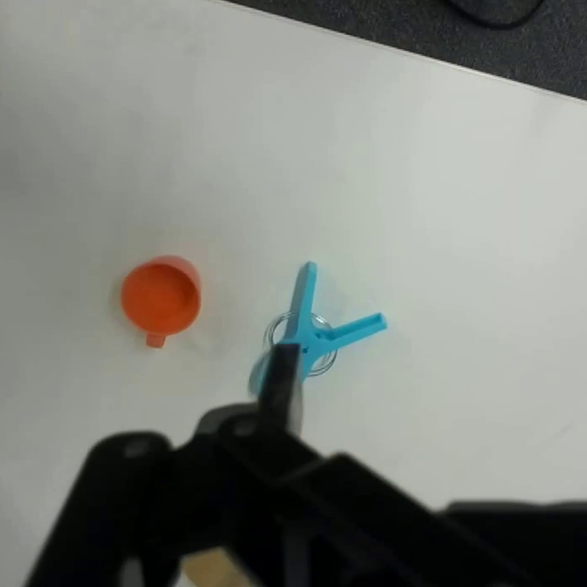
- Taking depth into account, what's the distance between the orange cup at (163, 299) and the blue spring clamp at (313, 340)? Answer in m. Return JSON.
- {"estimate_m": 0.120}
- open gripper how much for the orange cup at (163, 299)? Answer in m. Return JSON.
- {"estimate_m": 0.061}
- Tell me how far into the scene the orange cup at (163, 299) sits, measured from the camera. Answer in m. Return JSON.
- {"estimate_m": 0.460}
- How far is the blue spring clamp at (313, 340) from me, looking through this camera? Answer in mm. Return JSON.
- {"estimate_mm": 497}
